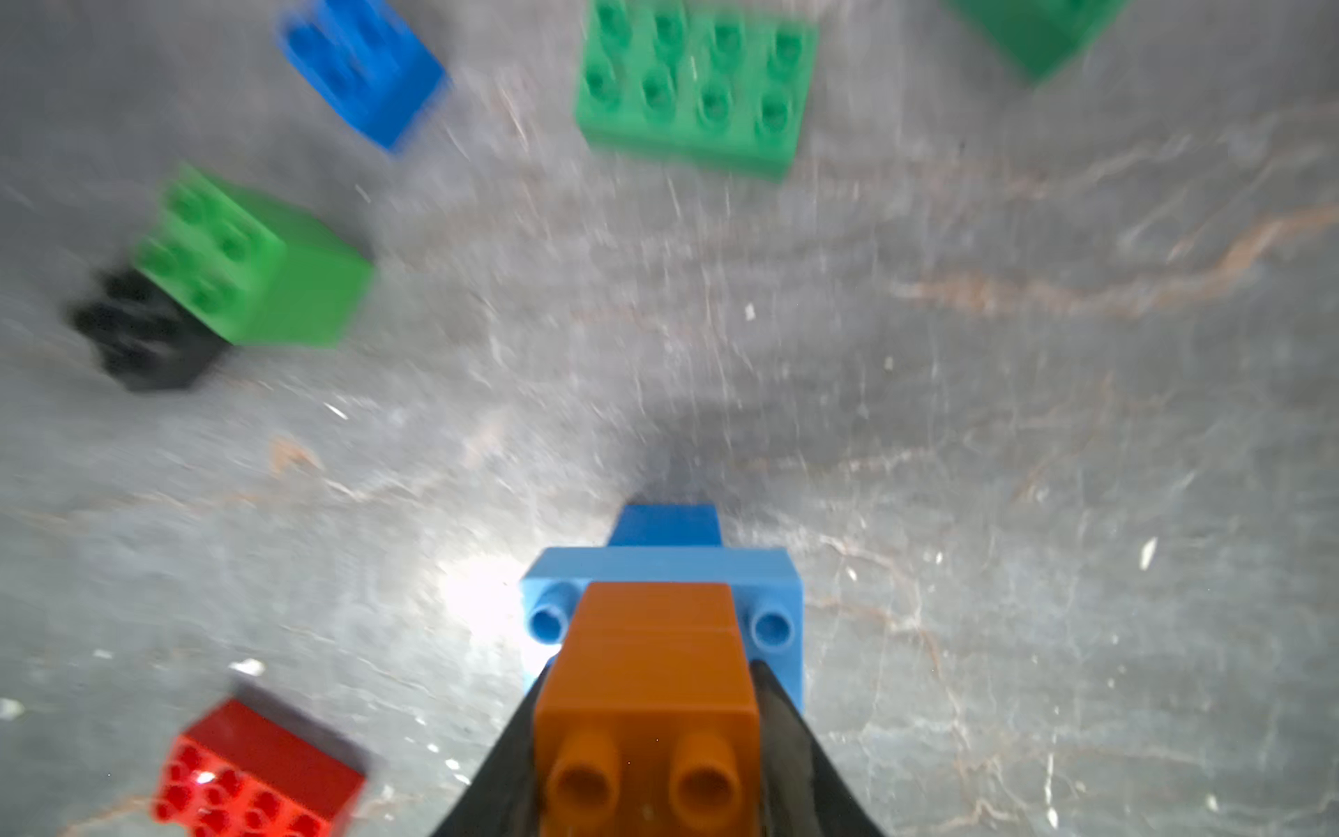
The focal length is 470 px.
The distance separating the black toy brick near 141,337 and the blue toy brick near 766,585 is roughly 205 mm.
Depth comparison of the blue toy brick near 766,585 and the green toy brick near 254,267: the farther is the green toy brick.
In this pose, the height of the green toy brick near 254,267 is 41 mm.
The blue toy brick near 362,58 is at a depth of 136 mm.
